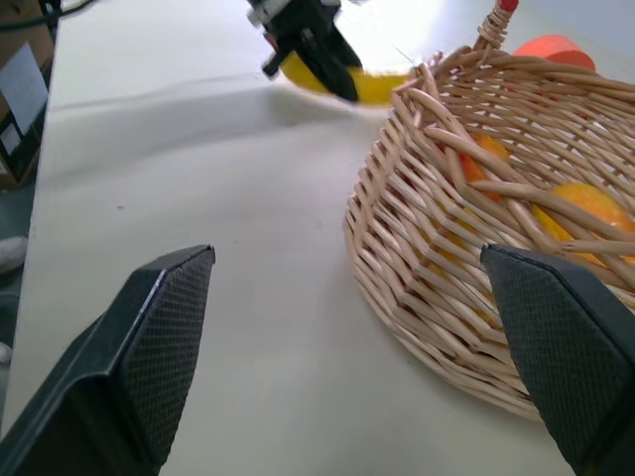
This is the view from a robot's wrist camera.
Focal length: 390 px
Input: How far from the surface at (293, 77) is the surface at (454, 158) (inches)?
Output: ~8.8 inches
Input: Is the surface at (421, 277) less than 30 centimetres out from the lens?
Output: yes
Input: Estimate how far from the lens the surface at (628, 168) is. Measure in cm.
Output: ~24.5 centimetres
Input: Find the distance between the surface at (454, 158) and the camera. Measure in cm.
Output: ~13.7 centimetres
